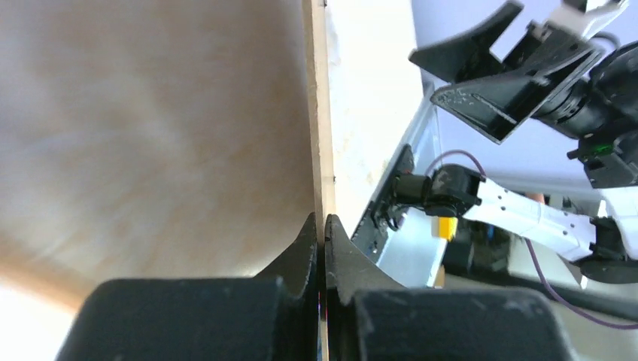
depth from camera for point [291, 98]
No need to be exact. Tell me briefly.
Along the camera's viewing axis, point [291, 98] is 36 cm out.
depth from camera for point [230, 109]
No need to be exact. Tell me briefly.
Along the camera's viewing axis, point [230, 109] is 29 cm out.
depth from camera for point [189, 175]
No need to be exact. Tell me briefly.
Along the camera's viewing axis, point [189, 175] is 27 cm out.
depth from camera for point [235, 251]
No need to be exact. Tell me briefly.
Along the camera's viewing axis, point [235, 251] is 32 cm out.
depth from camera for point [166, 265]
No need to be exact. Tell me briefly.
Along the camera's viewing axis, point [166, 265] is 26 cm out.
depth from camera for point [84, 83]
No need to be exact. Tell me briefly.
Along the camera's viewing axis, point [84, 83] is 20 cm out.
